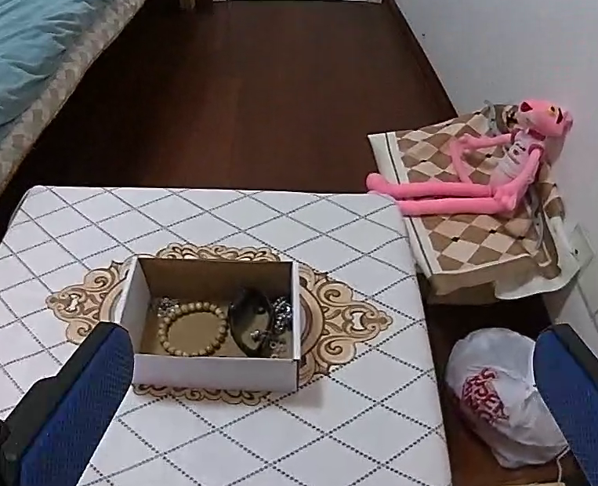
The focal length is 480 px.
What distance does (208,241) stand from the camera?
2.043 feet

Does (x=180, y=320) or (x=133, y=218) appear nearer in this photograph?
(x=180, y=320)

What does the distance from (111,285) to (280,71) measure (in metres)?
1.491

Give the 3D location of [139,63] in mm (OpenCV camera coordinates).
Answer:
(-689, -743, 1880)

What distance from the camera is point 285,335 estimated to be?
20.74 inches

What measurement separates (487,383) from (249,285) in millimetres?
479

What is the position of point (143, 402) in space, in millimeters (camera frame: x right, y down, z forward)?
(-163, 168, 468)

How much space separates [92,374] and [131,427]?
0.407 m

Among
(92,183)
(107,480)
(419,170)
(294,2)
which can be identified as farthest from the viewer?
(294,2)

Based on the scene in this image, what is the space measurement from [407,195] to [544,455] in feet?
2.002

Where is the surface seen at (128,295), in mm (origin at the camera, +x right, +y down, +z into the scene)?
(-176, 56, 477)

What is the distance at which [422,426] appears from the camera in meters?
0.455

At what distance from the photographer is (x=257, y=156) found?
1.472 meters

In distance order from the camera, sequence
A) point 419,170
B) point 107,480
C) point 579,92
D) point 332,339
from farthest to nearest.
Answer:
point 419,170
point 579,92
point 332,339
point 107,480

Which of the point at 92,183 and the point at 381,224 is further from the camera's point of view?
the point at 92,183

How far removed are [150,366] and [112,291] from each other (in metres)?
0.155

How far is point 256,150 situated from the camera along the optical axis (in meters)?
1.500

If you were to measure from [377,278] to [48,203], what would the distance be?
1.610ft

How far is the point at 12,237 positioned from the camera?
24.14 inches

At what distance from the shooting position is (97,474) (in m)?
0.409

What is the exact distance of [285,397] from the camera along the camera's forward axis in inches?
18.90

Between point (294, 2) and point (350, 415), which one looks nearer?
point (350, 415)

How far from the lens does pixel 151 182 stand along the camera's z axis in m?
1.380
